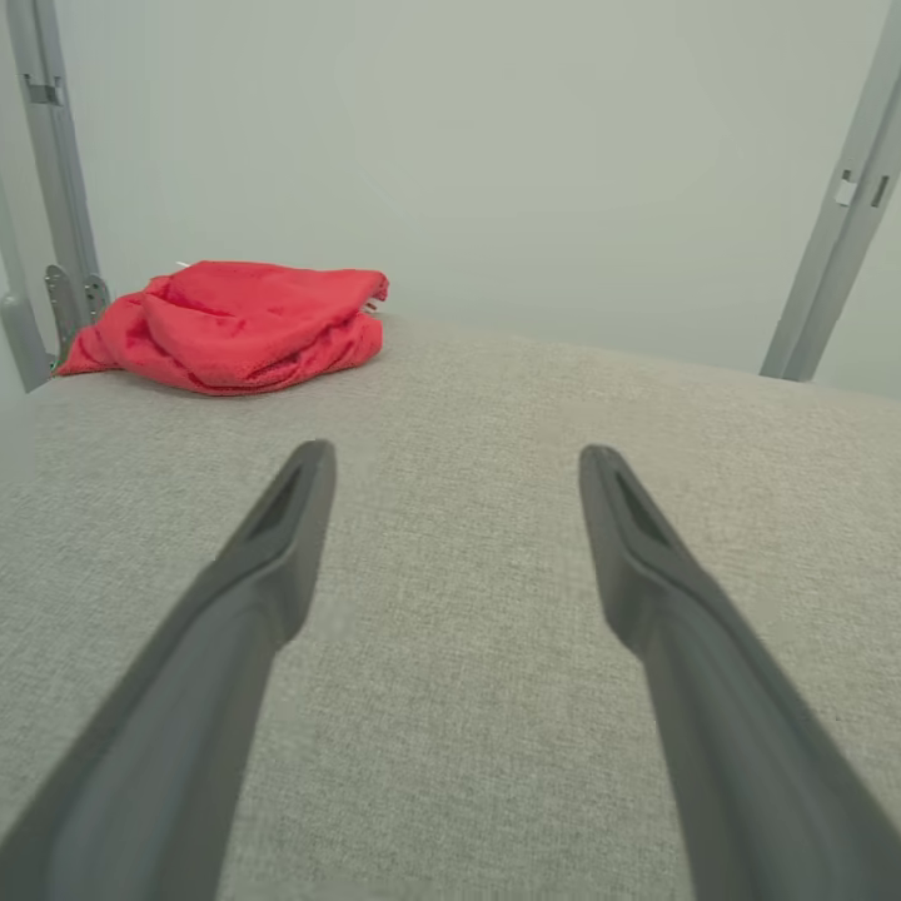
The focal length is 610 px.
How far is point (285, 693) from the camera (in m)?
0.218
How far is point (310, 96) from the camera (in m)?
0.748
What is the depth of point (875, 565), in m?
0.281
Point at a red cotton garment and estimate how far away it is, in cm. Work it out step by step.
Pixel: (232, 327)
Edges: (98, 321), (380, 337)
Span in the image = sqrt((380 - 98)^2 + (337 - 321)^2) = 282 px
True span ≈ 18.8 cm
Depth = focal length * true span / span in the image = 610 * 18.8 / 282 = 40.7 cm
